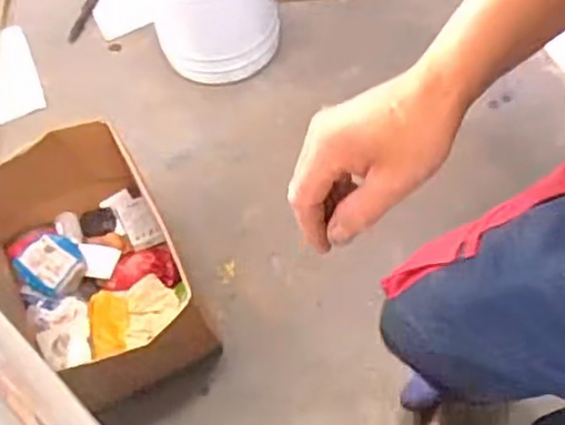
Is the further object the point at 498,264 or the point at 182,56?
the point at 182,56

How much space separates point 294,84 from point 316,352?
2.223 ft

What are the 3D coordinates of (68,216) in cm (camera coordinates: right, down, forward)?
(-45.7, 1.0, 150.9)

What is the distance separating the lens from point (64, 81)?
1.903 m

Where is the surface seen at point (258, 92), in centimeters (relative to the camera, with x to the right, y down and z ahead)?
(-5.7, -28.5, 166.4)

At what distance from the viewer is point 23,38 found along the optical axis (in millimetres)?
1894

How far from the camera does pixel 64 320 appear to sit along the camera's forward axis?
1398 mm

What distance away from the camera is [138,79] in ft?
6.189

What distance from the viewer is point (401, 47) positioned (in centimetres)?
176.2

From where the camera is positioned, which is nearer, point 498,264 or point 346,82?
point 498,264

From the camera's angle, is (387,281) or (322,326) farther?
(322,326)

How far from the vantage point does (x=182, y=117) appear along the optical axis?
1856 millimetres

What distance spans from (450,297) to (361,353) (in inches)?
25.66

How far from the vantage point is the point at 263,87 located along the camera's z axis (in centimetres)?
167.5

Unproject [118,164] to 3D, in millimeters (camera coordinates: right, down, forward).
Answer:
(-348, -101, 1493)

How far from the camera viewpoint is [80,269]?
1432 millimetres

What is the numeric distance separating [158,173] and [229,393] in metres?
0.602

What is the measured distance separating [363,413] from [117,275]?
575 mm

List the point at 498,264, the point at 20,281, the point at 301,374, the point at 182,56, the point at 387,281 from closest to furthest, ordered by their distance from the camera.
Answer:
the point at 498,264 → the point at 387,281 → the point at 301,374 → the point at 20,281 → the point at 182,56

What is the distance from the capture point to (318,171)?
431 mm

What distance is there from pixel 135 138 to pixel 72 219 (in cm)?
39.3

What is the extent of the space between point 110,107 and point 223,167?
51.7cm

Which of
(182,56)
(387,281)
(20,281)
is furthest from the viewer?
(182,56)
